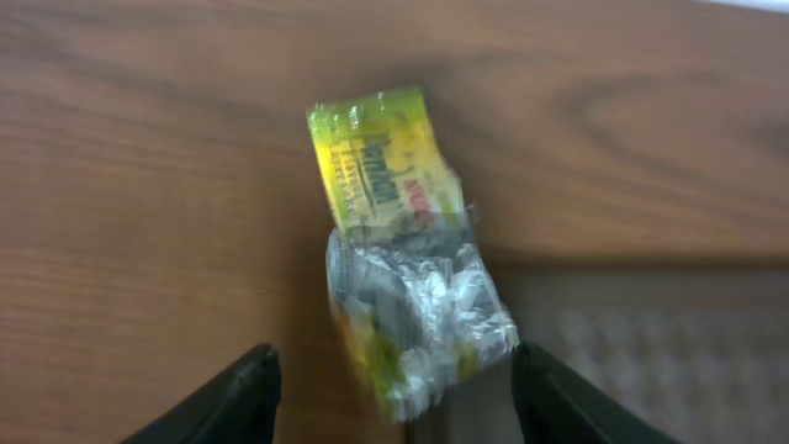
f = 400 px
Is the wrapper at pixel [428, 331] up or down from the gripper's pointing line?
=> down
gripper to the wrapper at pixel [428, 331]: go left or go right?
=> right
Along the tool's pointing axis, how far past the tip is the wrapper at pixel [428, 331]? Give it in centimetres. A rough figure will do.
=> 4
